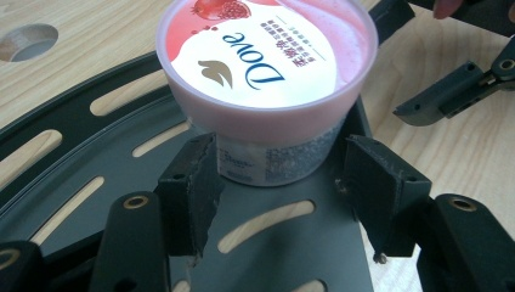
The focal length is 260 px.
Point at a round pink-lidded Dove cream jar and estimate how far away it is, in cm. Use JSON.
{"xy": [267, 60], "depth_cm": 10.6}
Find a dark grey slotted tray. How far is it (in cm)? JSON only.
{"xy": [307, 250], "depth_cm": 13.6}
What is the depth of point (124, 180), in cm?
15.6
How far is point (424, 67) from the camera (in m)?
0.207
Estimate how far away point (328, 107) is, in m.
0.101
